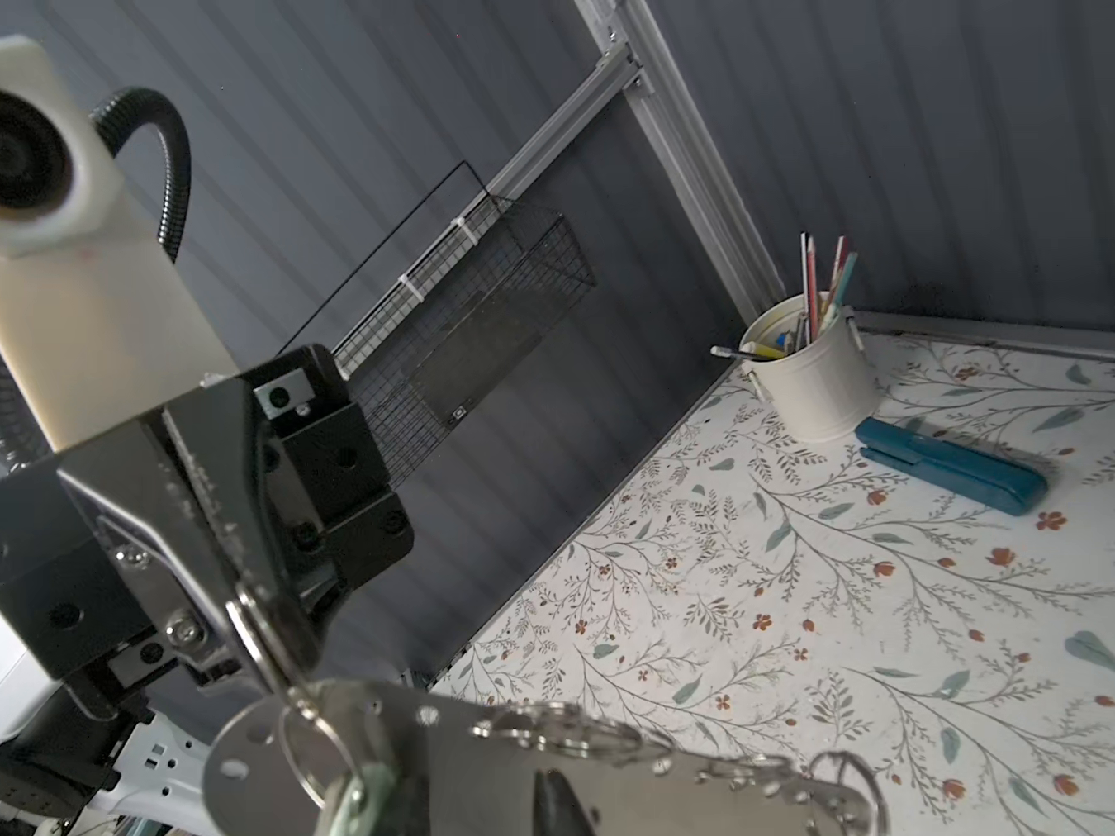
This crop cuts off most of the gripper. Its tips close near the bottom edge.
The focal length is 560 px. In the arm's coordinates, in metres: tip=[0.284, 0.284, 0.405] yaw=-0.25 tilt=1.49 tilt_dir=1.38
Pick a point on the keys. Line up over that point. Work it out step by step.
Keys: pixel (343, 824)
Going straight down, the gripper lands at: (475, 801)
Error right in the picture ≈ -0.006 m
Error up in the picture ≈ -0.012 m
Picture right, in the arm's axes = (cos(yaw), sin(yaw)) = (cos(-0.25), sin(-0.25)) = (0.969, -0.247)
Picture up, in the arm's axes = (-sin(yaw), cos(yaw)) = (0.247, 0.969)
Move = error right × picture right + error up × picture up = -0.006 × (0.969, -0.247) + (-0.012) × (0.247, 0.969) = (-0.009, -0.010) m
Goal = tip + move = (0.284, 0.284) + (-0.009, -0.010) = (0.275, 0.274) m
Distance to move = √((-0.009)² + (-0.010)²) = 0.013 m
Lined up before moving (within 0.02 m)? 0.013 < 0.02, so yes
